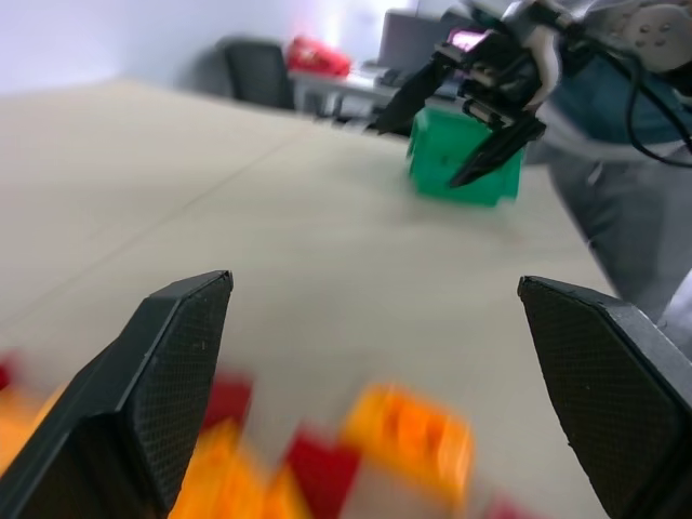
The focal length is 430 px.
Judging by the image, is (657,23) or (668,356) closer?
(668,356)

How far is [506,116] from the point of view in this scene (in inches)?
12.92

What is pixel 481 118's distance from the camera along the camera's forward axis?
0.34m

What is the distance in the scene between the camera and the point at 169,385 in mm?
66

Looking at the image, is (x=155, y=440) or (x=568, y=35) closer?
(x=155, y=440)

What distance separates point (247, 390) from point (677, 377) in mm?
170

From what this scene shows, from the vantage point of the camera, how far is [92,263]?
29.9cm

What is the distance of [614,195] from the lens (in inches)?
32.60

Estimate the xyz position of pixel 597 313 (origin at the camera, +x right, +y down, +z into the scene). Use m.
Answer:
(0.043, 0.009, 0.073)

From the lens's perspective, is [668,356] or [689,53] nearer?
[668,356]

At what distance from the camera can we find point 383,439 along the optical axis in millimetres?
175

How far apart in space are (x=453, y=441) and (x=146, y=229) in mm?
292

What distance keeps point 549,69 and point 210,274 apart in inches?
12.62

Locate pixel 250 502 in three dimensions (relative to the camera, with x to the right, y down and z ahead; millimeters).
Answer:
(-31, 78, 136)

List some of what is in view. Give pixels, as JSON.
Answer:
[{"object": "bin", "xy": [439, 149]}, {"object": "dark chair", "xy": [256, 72]}]

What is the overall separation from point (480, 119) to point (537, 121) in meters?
0.04

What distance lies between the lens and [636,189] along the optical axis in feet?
2.62

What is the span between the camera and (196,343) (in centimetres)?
7.8
